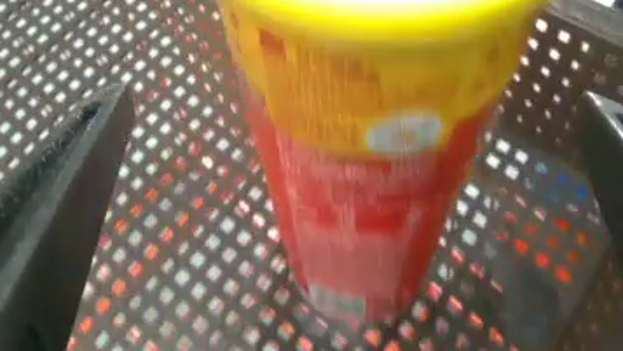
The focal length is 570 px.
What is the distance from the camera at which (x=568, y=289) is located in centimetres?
27.1

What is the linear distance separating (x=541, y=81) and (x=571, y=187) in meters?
0.057

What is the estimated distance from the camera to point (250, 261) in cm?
29.7

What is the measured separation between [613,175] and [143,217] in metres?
0.236

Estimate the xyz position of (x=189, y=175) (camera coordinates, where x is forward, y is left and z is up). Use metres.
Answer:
(0.307, 0.064, 0.001)

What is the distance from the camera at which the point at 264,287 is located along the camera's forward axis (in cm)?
29.1

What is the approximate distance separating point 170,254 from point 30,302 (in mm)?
214

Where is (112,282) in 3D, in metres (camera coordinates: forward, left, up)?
(0.288, 0.097, -0.051)

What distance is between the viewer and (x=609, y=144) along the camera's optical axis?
0.371 ft

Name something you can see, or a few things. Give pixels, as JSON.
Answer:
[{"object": "can", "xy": [379, 82]}]

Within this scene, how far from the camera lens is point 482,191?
1.001 ft

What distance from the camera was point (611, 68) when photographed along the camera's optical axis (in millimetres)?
282

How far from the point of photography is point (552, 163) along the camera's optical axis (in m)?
0.310

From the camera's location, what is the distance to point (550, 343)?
0.269 metres
